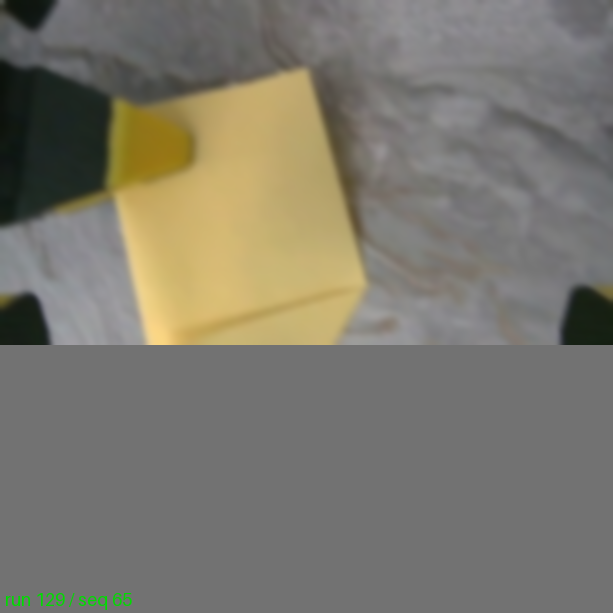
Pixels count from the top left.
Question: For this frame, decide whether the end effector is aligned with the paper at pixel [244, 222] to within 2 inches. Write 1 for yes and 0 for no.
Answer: 0

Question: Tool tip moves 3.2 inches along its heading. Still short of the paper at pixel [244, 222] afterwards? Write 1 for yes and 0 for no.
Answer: 1

